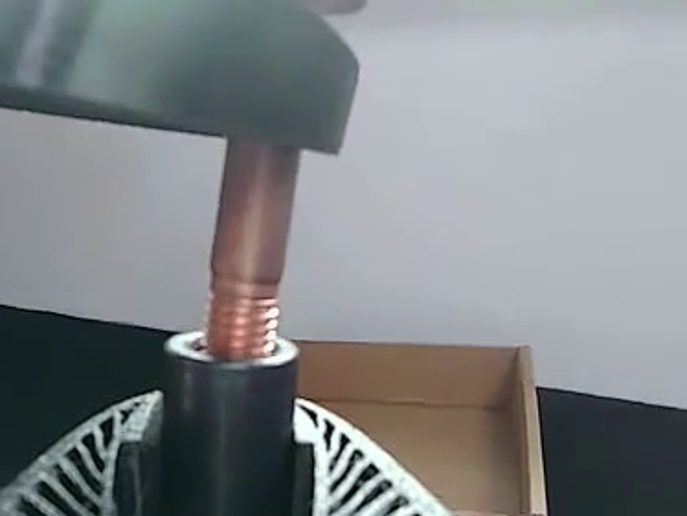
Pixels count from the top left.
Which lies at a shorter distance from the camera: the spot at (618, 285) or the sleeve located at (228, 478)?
Looks like the sleeve located at (228, 478).
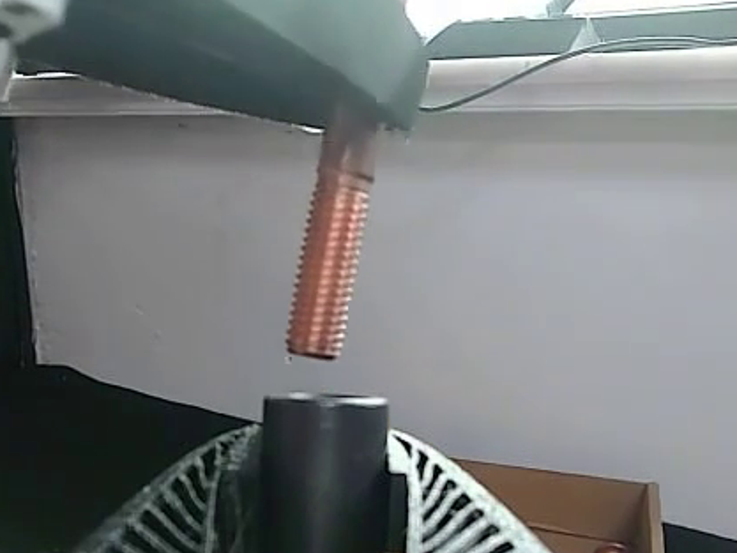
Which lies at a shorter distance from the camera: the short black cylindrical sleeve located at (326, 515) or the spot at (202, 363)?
Looks like the short black cylindrical sleeve located at (326, 515).
